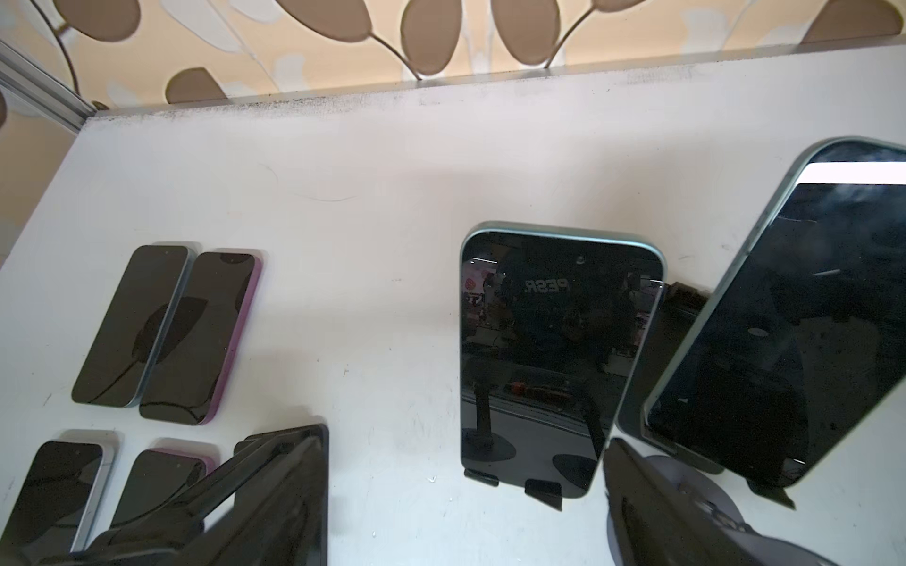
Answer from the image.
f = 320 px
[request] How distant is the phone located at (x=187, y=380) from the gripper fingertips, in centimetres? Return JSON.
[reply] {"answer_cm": 31.0}
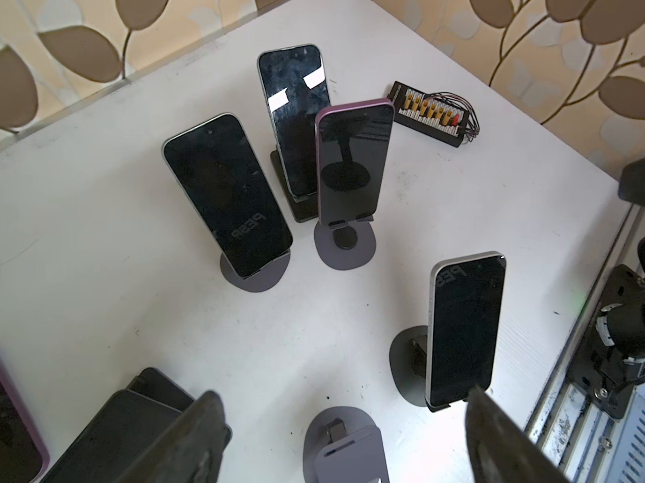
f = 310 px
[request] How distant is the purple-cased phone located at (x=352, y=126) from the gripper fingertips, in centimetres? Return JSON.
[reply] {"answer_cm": 22.4}
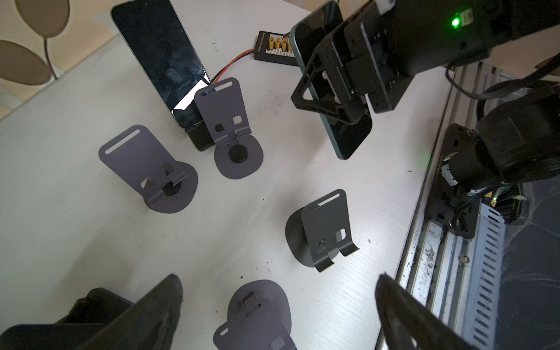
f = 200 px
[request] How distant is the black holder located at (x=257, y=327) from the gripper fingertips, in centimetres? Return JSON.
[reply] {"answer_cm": 12.5}
